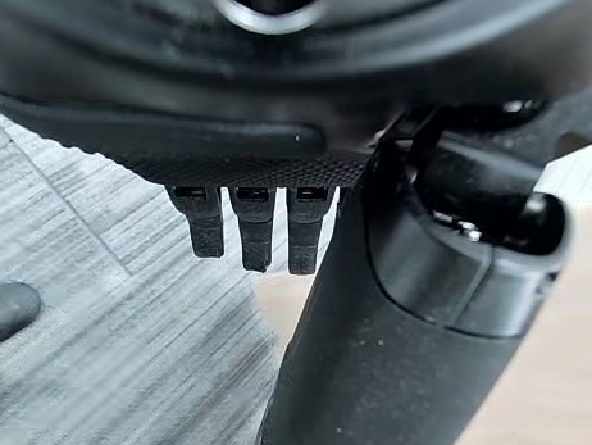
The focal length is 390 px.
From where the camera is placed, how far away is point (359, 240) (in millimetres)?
62

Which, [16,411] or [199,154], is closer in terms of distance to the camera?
[199,154]

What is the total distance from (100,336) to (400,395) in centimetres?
58.1

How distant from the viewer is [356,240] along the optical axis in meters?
0.063

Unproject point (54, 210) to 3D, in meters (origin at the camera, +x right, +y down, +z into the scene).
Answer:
(-0.337, -0.015, 0.540)

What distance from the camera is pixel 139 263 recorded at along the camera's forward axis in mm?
585

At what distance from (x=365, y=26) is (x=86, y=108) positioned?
39 mm

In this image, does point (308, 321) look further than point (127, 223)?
No

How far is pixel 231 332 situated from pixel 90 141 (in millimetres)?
617

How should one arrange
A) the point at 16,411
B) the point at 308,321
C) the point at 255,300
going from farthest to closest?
the point at 255,300
the point at 16,411
the point at 308,321

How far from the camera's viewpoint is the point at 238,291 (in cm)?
65.7

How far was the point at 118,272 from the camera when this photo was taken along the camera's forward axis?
0.569 m

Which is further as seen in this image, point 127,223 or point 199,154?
point 127,223

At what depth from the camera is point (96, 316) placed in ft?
1.790

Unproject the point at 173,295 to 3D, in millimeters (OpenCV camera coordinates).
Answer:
(-194, 116, 602)

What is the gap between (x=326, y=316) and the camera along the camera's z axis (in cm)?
6.9

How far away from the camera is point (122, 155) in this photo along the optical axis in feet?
0.233

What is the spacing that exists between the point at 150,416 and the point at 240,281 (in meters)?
0.249

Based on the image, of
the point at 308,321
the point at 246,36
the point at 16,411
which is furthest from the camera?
the point at 16,411

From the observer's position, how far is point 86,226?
0.556m

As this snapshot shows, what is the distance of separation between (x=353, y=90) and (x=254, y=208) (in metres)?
0.093

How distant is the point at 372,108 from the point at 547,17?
0.020 meters

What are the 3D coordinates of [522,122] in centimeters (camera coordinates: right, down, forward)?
(3.2, -1.4, 5.7)
